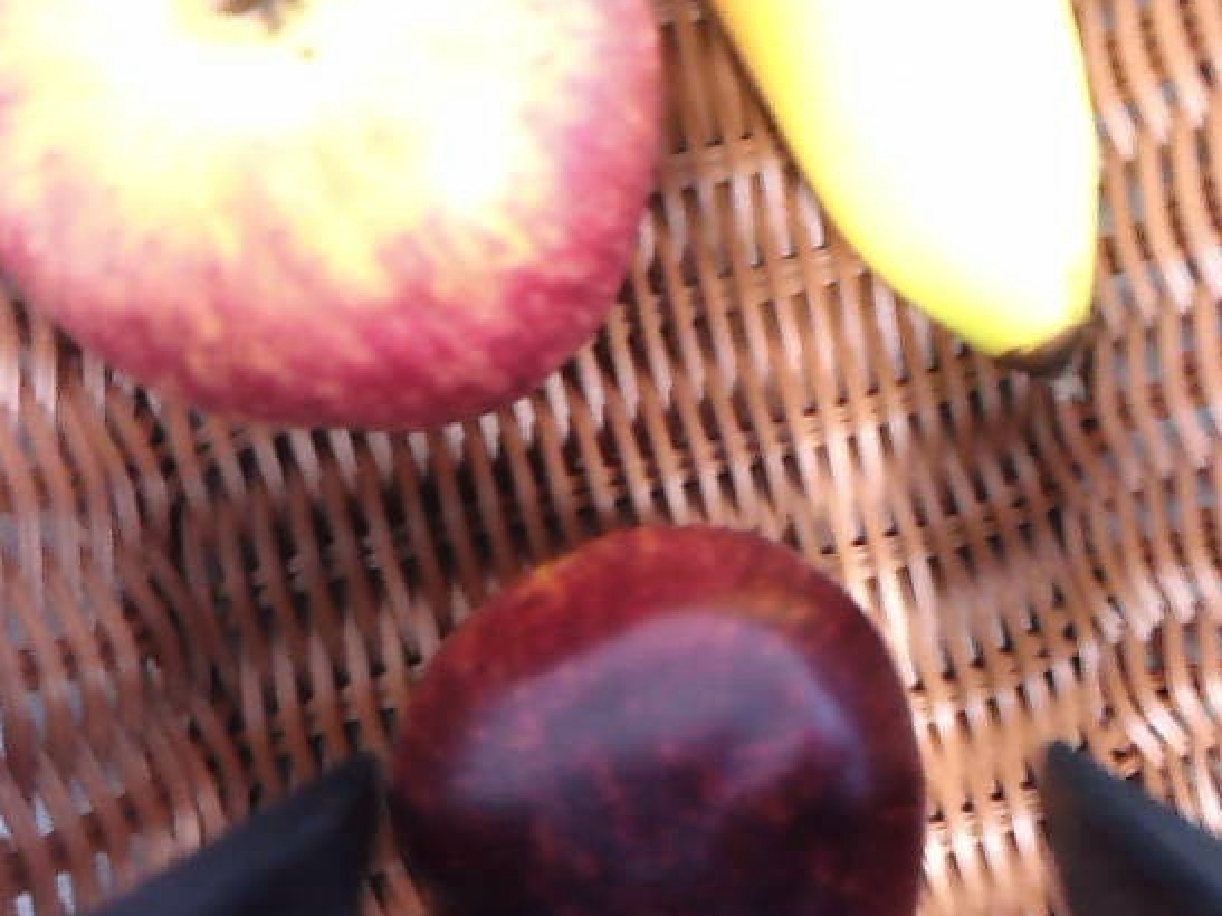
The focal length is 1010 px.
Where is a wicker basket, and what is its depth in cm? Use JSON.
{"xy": [1147, 561], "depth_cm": 15.2}
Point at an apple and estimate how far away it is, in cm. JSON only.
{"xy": [660, 807], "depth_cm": 9.9}
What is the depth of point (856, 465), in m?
0.160
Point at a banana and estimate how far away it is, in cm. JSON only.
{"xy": [932, 115], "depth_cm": 12.2}
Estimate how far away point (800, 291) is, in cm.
15.8
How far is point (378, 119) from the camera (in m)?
0.087
